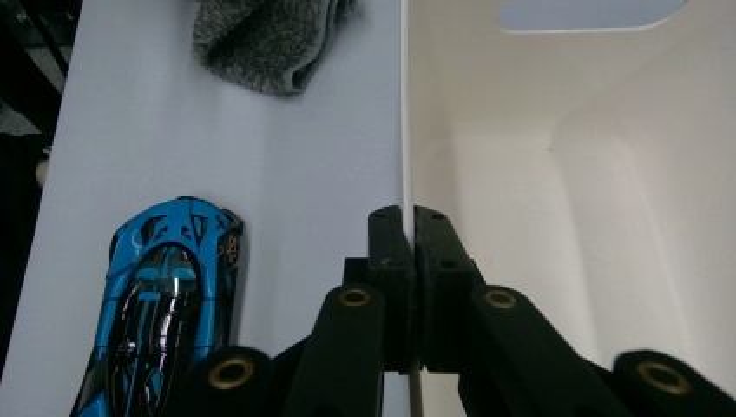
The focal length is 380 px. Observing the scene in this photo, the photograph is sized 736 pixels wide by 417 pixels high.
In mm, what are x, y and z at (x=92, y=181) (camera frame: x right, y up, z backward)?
(-182, 19, -249)

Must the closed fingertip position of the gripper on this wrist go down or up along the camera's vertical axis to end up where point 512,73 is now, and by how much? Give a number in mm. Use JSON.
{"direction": "up", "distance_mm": 87}

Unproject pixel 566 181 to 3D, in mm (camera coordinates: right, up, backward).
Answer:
(127, 18, -238)

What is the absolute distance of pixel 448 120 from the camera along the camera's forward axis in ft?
0.80

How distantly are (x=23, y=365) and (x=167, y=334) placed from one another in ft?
0.33

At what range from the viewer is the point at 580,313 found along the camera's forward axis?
21.2 centimetres

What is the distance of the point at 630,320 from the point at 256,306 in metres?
0.21

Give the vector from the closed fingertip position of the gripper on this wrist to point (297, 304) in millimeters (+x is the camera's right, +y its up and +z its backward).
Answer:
(-50, -48, -110)

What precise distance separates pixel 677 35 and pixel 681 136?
0.05m

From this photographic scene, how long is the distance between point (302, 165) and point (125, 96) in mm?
142

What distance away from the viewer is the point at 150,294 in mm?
198

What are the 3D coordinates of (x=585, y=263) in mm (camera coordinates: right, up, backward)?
(130, -32, -221)

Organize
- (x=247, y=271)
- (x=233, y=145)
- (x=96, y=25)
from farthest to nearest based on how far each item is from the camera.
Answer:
1. (x=96, y=25)
2. (x=233, y=145)
3. (x=247, y=271)

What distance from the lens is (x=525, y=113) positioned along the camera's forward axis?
240mm

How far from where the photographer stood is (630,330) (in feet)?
0.68

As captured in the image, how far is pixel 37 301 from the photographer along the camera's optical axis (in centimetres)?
22.4

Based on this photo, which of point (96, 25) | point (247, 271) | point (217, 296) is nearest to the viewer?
point (217, 296)

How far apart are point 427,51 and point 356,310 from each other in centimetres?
17.5

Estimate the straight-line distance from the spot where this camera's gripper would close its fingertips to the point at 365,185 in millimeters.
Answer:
136

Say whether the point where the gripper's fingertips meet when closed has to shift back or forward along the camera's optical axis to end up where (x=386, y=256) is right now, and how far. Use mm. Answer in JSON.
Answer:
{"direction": "back", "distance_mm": 30}

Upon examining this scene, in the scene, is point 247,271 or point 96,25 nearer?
point 247,271

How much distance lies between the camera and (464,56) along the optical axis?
209 mm

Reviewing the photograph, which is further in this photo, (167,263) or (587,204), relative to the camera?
(587,204)

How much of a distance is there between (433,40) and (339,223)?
11.8cm

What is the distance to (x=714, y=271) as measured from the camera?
0.20m

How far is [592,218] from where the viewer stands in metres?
0.23

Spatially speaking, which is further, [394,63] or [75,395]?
[394,63]
